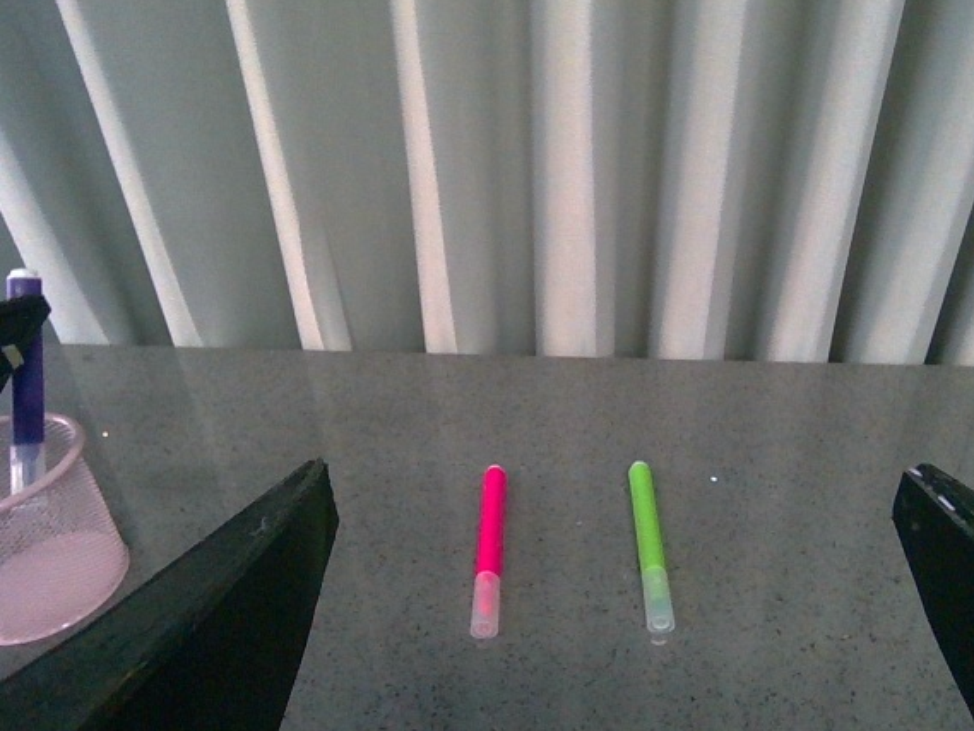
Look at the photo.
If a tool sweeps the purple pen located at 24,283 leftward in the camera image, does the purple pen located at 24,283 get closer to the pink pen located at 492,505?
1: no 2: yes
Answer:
1
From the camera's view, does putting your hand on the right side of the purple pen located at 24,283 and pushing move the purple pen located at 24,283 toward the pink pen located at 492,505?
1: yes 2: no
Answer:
2
